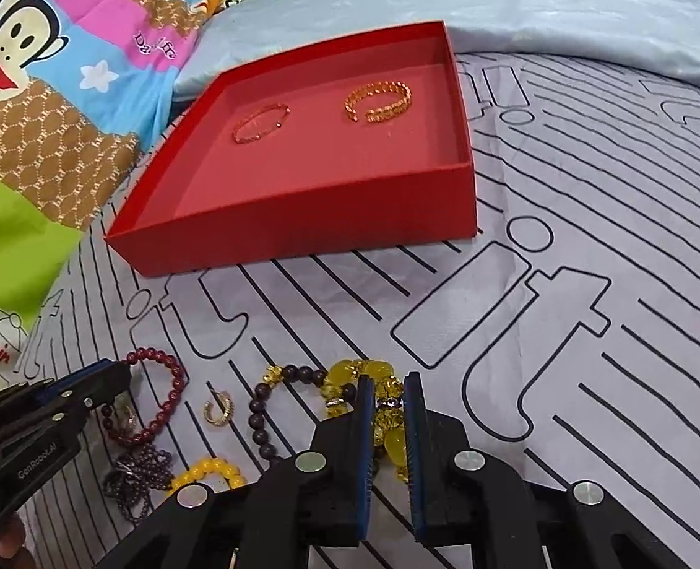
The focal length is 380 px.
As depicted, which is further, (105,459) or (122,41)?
(122,41)

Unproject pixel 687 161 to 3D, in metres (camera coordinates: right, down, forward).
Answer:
(0.234, -0.091, 0.181)

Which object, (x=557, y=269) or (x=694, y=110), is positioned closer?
(x=557, y=269)

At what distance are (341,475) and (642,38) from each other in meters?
0.440

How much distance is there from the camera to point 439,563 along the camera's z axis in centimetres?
11.8

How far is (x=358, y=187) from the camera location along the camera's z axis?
17.4cm

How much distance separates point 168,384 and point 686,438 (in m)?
0.270

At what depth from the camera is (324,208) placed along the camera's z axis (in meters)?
0.188

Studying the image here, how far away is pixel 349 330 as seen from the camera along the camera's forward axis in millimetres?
190

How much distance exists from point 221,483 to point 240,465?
15 mm

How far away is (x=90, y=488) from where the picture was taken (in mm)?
181

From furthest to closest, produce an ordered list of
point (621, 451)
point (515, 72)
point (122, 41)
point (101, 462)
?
point (122, 41) → point (515, 72) → point (101, 462) → point (621, 451)

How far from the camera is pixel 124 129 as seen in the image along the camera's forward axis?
0.428 meters

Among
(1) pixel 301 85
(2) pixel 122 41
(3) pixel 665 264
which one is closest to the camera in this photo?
(3) pixel 665 264

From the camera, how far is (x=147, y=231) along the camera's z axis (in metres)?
0.216

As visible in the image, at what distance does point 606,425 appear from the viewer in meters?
0.125

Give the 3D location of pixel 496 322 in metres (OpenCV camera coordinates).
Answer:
(0.067, 0.017, 0.168)

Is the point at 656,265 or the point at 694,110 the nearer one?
the point at 656,265

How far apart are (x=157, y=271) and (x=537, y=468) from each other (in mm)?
263

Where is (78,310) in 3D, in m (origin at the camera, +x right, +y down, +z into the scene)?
(-0.243, 0.021, 0.279)

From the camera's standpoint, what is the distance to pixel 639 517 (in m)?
0.098

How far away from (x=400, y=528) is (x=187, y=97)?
0.543m

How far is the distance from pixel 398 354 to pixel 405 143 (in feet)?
0.527
